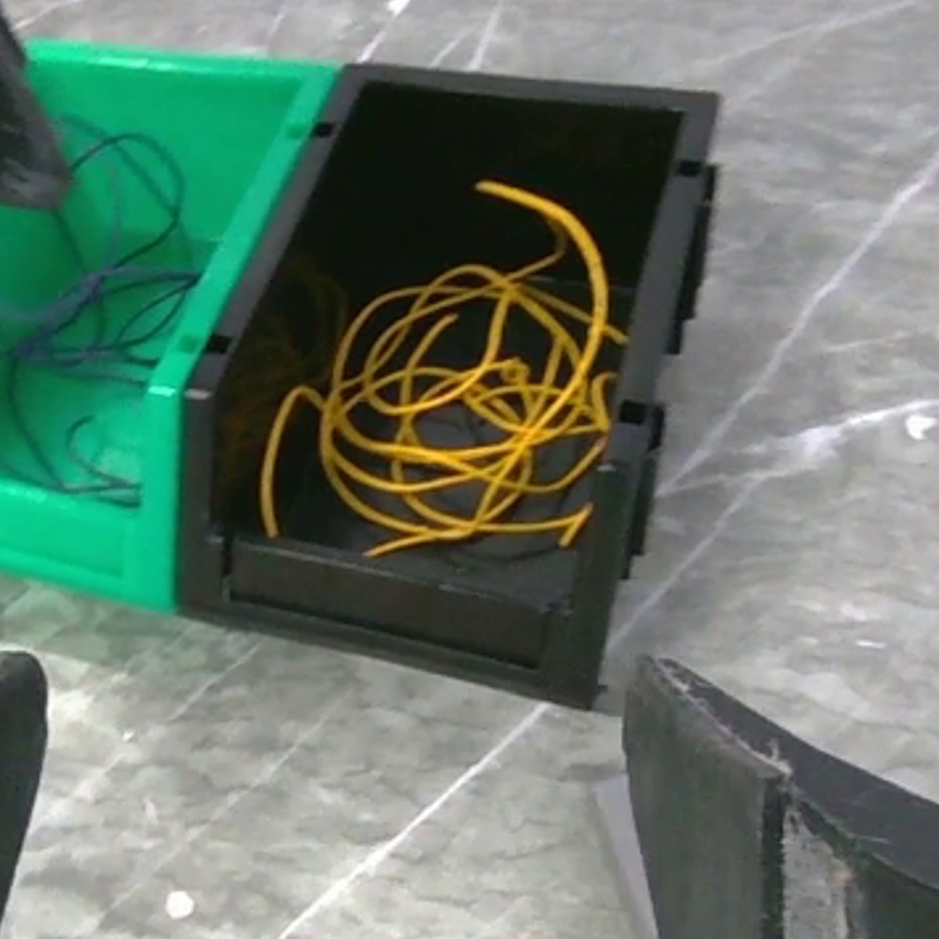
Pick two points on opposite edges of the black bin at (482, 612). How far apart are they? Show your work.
Real size ~ 12.1 cm
Edge pixels: (226, 307), (665, 406)
Apparent size = sqrt((665 - 226)**2 + (406 - 307)**2) = 450 px
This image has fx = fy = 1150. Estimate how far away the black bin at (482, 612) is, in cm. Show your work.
Distance from the camera = focal length * real size / apparent size = 1150 * 12.1 / 450 = 30.9 cm
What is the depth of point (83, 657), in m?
0.359
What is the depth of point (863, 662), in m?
0.322
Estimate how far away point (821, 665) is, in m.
0.323
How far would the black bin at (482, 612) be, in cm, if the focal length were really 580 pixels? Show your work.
Distance from the camera = focal length * real size / apparent size = 580 * 12.1 / 450 = 15.6 cm
